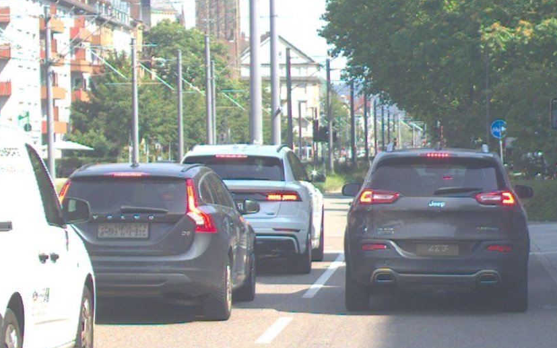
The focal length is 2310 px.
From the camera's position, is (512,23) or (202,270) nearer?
(202,270)

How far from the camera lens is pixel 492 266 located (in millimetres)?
22150

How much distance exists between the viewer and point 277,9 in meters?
61.3

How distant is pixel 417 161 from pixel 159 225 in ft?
9.78

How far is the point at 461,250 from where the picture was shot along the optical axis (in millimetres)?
22267

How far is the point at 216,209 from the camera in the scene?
21.2 metres

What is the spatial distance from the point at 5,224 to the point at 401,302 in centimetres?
969

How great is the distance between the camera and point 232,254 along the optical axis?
2120 centimetres

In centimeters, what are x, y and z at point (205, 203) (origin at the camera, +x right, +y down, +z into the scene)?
(-66, 27, 2106)

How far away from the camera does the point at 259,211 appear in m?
23.7

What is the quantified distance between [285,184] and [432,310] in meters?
6.31

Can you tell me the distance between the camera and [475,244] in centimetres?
2226

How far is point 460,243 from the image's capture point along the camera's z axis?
22.3 metres

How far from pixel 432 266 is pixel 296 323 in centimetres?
178

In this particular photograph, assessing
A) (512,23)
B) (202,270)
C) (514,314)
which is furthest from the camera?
(512,23)

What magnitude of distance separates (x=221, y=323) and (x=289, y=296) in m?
3.89

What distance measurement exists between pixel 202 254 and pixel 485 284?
3.07 m

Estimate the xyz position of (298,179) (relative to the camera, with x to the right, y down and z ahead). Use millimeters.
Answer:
(257, 67, 29021)

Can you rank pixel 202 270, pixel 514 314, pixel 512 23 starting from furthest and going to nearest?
pixel 512 23, pixel 514 314, pixel 202 270

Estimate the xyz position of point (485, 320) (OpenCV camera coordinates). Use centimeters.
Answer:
(194, 137, 2164)

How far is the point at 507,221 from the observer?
22380mm
